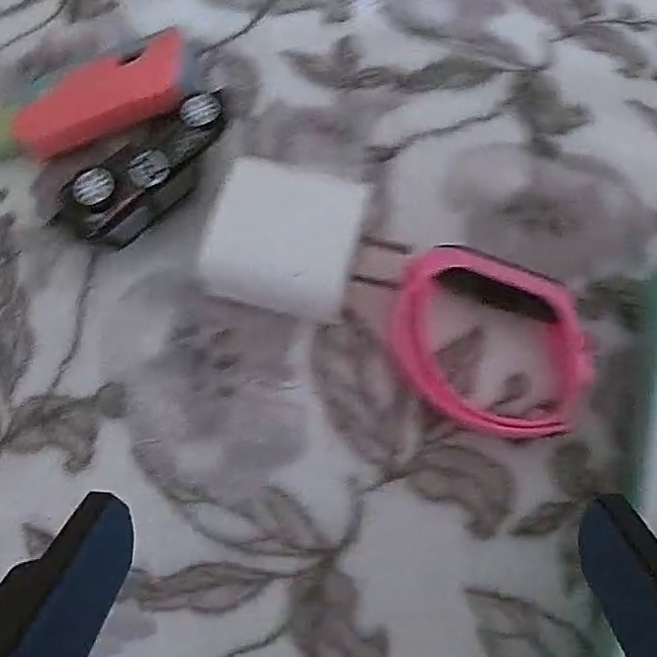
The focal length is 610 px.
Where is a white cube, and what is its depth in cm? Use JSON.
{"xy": [279, 239], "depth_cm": 16.6}
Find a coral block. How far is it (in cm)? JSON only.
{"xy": [102, 100], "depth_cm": 18.4}
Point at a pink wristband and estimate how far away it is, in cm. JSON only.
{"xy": [488, 352], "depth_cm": 18.2}
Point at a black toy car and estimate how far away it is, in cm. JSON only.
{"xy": [142, 175], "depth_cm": 17.2}
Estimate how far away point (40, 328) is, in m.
0.184
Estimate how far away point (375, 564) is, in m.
0.163
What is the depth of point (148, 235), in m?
0.193
